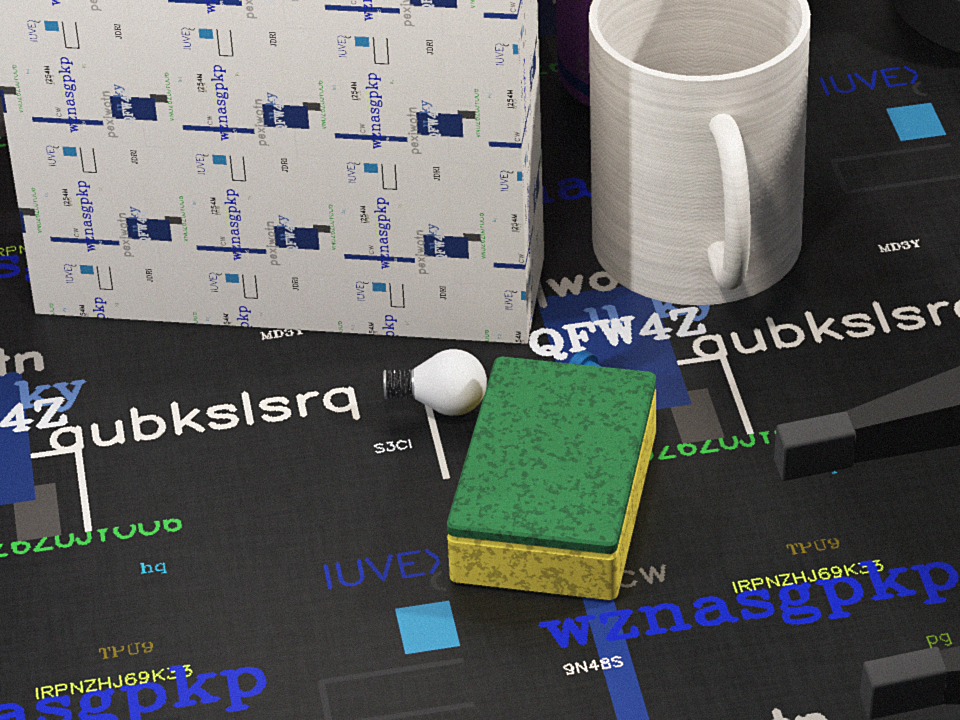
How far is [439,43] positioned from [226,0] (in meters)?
0.08

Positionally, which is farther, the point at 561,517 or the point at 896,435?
the point at 561,517

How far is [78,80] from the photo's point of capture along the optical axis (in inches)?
50.10

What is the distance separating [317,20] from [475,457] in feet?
0.57

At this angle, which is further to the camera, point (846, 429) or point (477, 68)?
point (477, 68)

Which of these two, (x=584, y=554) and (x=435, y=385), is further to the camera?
(x=435, y=385)

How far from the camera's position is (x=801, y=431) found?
1063 mm

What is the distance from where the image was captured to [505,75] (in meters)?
1.24

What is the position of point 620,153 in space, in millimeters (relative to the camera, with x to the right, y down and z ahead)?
(56, -82, 1313)

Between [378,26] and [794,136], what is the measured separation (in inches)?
7.28

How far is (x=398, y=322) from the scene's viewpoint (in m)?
1.33

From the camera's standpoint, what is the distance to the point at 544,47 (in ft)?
4.88

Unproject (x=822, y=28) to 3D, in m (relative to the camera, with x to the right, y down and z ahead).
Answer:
(0.155, -0.150, 1.490)

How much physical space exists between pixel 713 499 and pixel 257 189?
0.712ft

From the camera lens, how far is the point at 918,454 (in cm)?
127.4

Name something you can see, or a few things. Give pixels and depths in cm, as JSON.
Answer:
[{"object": "sponge", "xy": [553, 478], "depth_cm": 122.5}, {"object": "mug", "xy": [698, 144], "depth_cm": 129.2}]

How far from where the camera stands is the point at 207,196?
1302mm

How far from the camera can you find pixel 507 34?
1231 millimetres
